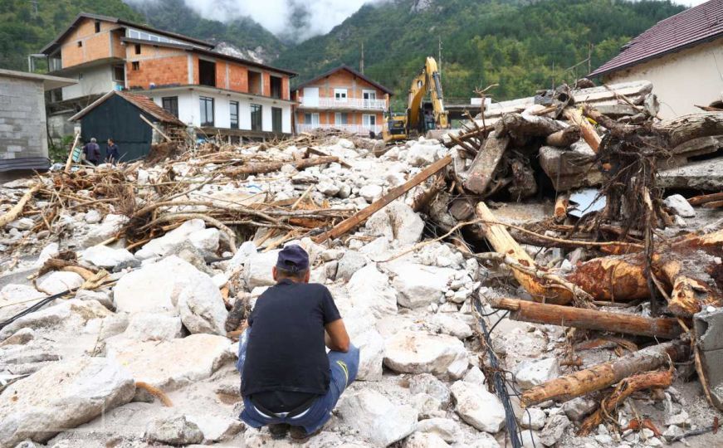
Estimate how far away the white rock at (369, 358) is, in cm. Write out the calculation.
Edges: (368, 329), (374, 381)
Real size ≈ 35.6 cm
Apparent size = sqrt((374 - 368)^2 + (381 - 329)^2) = 52 px
Focal length ≈ 490 px
Depth = focal length * real size / apparent size = 490 * 35.6 / 52 = 335.5 cm
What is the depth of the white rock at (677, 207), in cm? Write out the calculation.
Edges: (668, 196), (692, 217)
Real size ≈ 36.5 cm
Apparent size = sqrt((692 - 668)^2 + (217 - 196)^2) = 32 px
Depth = focal length * real size / apparent size = 490 * 36.5 / 32 = 558.9 cm
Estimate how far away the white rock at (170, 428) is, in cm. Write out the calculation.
Edges: (144, 436), (203, 433)
Real size ≈ 29.5 cm
Apparent size = sqrt((203 - 144)^2 + (436 - 433)^2) = 59 px
Depth = focal length * real size / apparent size = 490 * 29.5 / 59 = 245.0 cm
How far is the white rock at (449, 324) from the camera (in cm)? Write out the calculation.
Edges: (431, 318), (473, 332)
Real size ≈ 37.7 cm
Apparent size = sqrt((473 - 431)^2 + (332 - 318)^2) = 44 px
Depth = focal length * real size / apparent size = 490 * 37.7 / 44 = 419.8 cm
